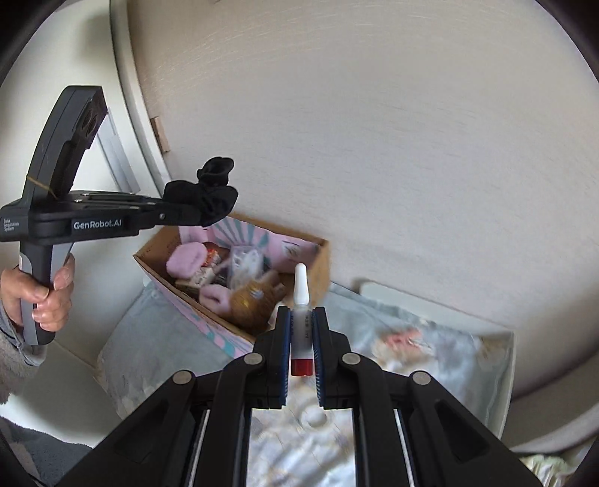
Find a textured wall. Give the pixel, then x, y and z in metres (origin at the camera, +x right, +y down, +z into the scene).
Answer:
(374, 131), at (0.079, -0.127, 0.204)

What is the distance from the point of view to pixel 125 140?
310mm

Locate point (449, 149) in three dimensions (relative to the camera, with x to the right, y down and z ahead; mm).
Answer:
(145, -101, 169)

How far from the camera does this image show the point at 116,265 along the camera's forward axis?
362mm

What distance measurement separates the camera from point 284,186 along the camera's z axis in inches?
13.03

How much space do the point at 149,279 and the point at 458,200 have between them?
548 millimetres

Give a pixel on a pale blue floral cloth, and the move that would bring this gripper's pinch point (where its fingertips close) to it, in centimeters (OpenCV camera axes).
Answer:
(431, 356), offset (17.7, 10.0, 12.1)

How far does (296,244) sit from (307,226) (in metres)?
0.04

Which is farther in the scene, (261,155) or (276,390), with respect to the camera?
(261,155)

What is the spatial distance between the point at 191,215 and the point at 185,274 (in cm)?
20.8

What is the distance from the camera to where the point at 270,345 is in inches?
3.44

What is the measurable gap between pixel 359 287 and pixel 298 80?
0.998ft

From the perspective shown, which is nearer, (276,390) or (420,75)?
(276,390)

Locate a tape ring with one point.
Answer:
(313, 418)

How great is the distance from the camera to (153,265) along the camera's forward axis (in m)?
0.38

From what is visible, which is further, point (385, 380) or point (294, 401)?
point (294, 401)

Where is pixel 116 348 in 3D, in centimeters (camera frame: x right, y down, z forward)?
(-34.3, 17.7, 30.4)

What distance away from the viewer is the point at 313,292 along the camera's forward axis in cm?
31.1

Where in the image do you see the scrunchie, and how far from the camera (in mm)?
[210,195], 184 mm

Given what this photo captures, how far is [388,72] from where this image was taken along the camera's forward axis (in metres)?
0.15

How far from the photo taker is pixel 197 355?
0.30 meters
